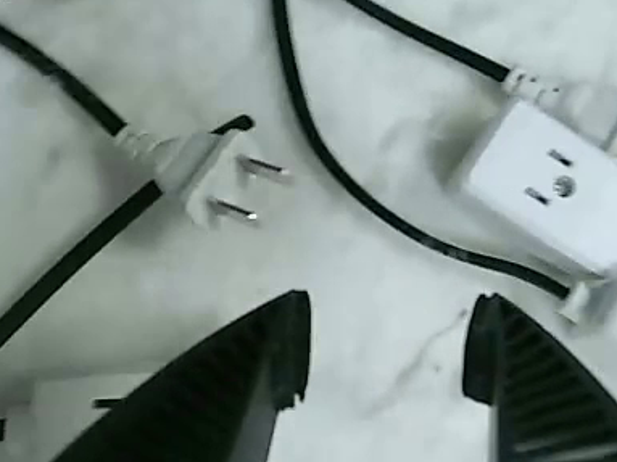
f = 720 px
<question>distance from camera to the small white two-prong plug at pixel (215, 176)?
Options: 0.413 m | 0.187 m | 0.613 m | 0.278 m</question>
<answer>0.187 m</answer>
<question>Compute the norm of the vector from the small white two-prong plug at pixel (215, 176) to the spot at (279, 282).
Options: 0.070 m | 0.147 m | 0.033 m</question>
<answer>0.033 m</answer>
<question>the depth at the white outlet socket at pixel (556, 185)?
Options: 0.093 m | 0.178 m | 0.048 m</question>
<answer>0.178 m</answer>
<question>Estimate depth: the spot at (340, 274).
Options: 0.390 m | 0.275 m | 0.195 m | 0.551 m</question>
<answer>0.195 m</answer>
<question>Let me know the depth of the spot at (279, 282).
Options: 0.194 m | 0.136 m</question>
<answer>0.194 m</answer>
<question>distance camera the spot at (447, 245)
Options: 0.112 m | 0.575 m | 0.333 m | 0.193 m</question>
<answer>0.193 m</answer>
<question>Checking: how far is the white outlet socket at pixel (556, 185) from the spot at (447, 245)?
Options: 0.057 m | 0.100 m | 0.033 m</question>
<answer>0.033 m</answer>
